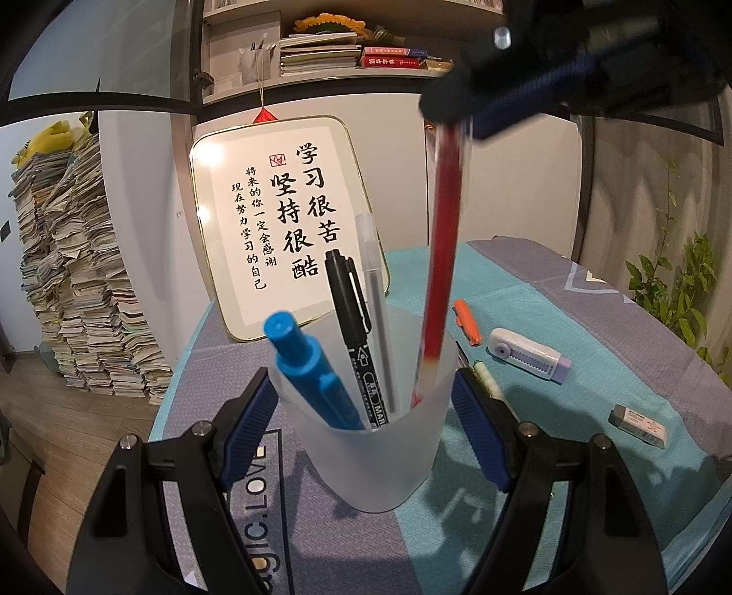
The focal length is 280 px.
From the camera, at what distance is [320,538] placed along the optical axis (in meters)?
0.108

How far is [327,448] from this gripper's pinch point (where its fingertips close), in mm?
48

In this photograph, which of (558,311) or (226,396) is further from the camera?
(558,311)

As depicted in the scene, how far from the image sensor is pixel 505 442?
66 millimetres

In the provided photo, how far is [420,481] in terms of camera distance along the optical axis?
12.7 centimetres

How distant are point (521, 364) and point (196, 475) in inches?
9.12

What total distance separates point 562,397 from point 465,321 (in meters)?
0.119

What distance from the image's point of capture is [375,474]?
0.094 m

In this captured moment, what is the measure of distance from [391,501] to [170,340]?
0.736 m

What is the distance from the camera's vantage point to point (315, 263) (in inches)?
11.47

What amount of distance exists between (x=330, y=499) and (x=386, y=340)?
10.1 centimetres

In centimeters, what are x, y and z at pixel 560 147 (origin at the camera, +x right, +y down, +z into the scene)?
(54.5, -42.8, 57.1)

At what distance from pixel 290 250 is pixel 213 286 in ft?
0.290

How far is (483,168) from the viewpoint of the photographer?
58.7cm

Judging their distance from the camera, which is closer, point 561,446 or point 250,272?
point 561,446

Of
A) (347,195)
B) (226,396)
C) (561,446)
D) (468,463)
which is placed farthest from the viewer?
(347,195)

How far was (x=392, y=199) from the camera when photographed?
59.9 cm

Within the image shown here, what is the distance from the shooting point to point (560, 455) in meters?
0.060

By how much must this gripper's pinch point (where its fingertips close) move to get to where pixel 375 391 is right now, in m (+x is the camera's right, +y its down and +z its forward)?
(0.004, 0.007, -0.009)

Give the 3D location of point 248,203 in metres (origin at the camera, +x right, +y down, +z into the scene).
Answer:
(-0.125, -0.099, 0.263)

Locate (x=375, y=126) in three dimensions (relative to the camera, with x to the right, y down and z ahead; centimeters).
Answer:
(1.5, -36.5, 51.5)

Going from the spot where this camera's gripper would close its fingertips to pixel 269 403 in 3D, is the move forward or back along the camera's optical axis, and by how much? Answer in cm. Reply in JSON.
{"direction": "back", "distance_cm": 3.1}

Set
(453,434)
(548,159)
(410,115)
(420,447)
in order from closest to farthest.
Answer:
1. (420,447)
2. (453,434)
3. (410,115)
4. (548,159)

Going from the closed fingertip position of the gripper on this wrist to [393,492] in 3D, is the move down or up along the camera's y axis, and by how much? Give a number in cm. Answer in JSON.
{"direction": "down", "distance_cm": 5.6}

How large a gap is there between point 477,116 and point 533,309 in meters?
0.274

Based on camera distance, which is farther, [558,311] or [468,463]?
[558,311]

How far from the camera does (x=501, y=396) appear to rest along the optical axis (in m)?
0.182
